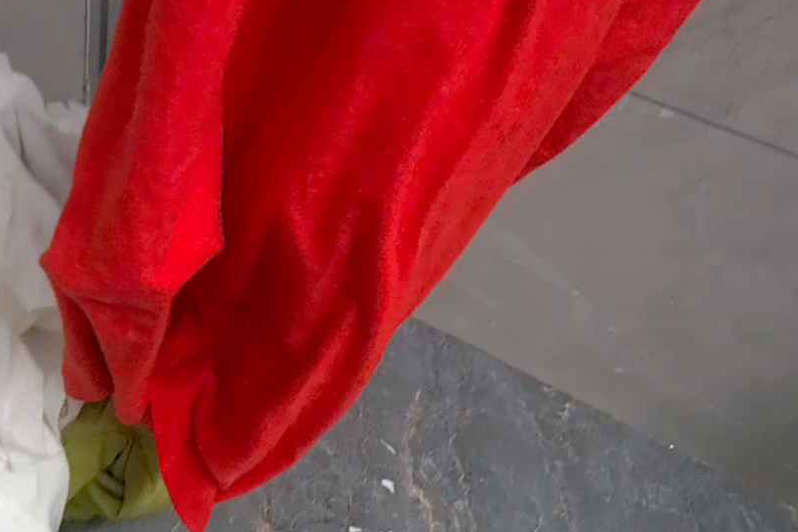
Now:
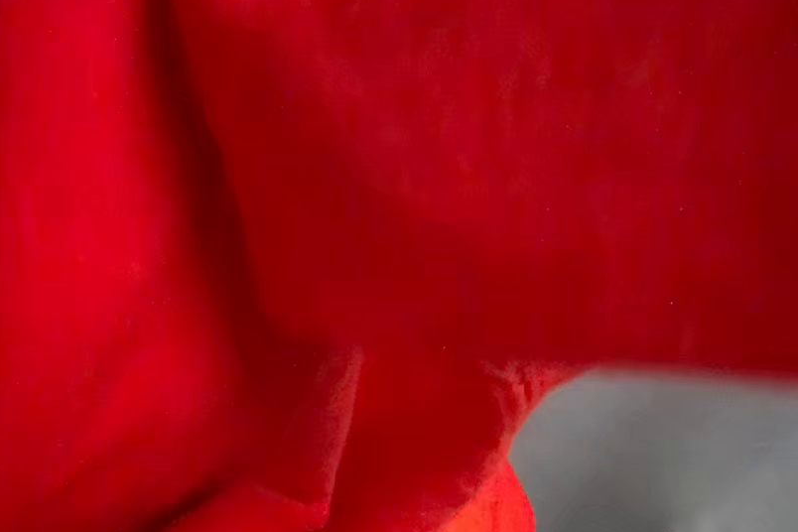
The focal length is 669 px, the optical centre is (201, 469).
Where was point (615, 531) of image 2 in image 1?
out of view
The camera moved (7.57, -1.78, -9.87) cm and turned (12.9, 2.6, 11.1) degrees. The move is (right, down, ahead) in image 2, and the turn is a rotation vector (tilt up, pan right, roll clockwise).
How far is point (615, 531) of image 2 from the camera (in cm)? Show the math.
Same point in image 1: out of view, so can't triangulate
Depth ≈ 65.6 cm
